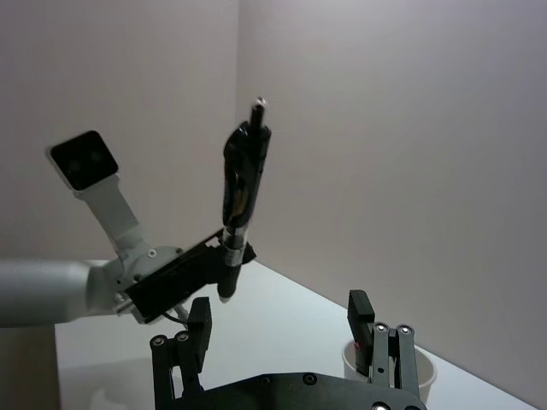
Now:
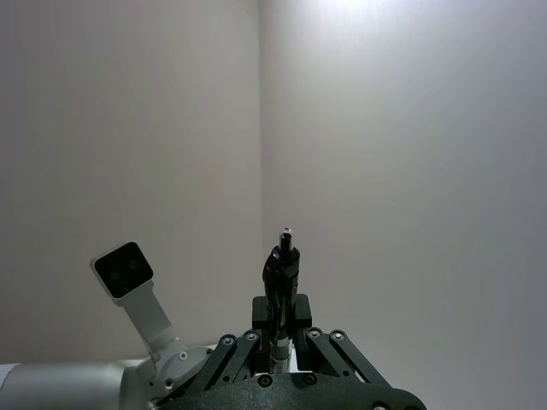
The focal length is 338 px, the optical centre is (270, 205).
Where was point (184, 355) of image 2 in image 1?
[152, 253]
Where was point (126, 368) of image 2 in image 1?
[92, 267]
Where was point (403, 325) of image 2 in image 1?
[367, 242]
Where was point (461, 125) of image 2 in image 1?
[457, 40]
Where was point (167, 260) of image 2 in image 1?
[134, 168]
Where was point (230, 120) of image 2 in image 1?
[205, 17]
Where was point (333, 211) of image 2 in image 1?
[311, 128]
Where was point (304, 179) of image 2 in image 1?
[283, 93]
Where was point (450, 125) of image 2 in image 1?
[445, 40]
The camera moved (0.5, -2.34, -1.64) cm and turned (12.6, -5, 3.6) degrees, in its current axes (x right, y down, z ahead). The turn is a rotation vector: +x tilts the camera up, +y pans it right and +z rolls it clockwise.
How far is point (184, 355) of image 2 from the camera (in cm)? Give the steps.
Same point in image 1: (152, 253)
Lens distortion: small
Without the rotation = (152, 253) rotated by (-12.6, 5, -3.6) degrees = (184, 337)
Shift in y = 337 − 355 = -18 px
Pixels from centre = 337 − 205 = 132 px
Depth = (focal length × move down − pixels from centre × move ahead) ÷ shift = (338 × (-2.34) − 132 × (-1.64)) ÷ (-18) = (-790.92 − (-216.48)) ÷ (-18) = -574.44 ÷ (-18) = 31.9 cm
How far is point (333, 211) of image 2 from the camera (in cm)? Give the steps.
Same point in image 1: (311, 128)
Lens distortion: small
Without the rotation = (311, 128) rotated by (-12.6, 5, -3.6) degrees = (337, 200)
Shift in y = 200 − 211 = -11 px
Pixels from centre = 200 − 205 = -5 px
Depth = (focal length × move down − pixels from centre × move ahead) ÷ shift = (338 × (-2.34) − (-5) × (-1.64)) ÷ (-11) = (-790.92 − 8.2) ÷ (-11) = -799.12 ÷ (-11) = 72.6 cm
